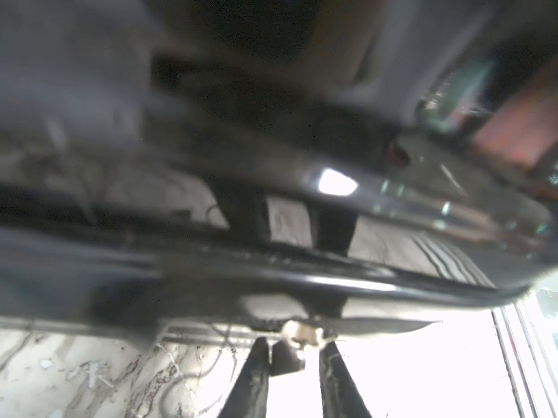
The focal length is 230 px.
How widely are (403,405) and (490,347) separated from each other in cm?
15.0

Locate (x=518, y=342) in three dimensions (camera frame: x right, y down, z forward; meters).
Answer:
(0.281, 0.147, 0.260)

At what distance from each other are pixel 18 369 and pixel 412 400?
25.2 cm

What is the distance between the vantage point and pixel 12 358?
0.400 ft

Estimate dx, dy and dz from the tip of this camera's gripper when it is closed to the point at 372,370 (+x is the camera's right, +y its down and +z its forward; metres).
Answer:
(0.070, 0.069, 0.087)

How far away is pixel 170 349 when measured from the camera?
5.71 inches

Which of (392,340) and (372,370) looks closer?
(372,370)

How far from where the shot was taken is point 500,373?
226 mm

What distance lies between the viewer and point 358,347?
0.19m

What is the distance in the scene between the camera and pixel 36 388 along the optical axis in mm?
119

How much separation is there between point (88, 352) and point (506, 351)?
1.251ft

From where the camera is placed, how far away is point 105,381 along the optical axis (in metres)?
0.13

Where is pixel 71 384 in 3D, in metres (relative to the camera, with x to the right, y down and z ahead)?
(-0.106, 0.085, 0.124)

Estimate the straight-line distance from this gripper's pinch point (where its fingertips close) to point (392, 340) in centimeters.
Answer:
15.8

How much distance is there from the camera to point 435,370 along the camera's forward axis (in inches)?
7.92

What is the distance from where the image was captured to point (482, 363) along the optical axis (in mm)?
225

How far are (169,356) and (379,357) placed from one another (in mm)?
160

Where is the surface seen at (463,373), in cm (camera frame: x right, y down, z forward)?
(17.4, 14.5, 21.0)

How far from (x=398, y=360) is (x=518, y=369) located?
0.17 metres

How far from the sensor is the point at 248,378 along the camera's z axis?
70mm

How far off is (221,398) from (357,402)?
4.43 inches
